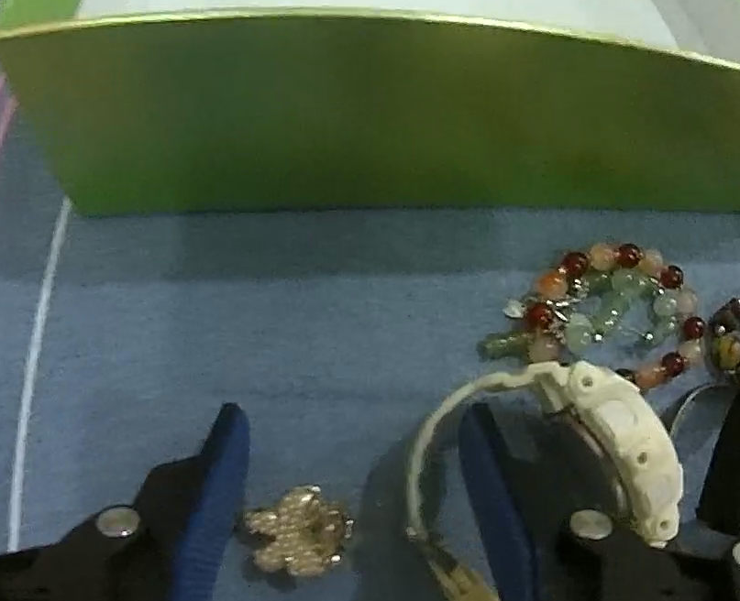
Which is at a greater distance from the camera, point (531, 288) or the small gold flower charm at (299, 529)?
My answer is point (531, 288).
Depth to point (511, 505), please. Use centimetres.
Estimated at 8.4 centimetres.
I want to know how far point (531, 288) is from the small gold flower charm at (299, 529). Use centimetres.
Looks like 9.4 centimetres.
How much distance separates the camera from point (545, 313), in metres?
Point (545, 313) sits about 0.150 metres away.
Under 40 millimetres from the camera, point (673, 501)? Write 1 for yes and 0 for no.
0
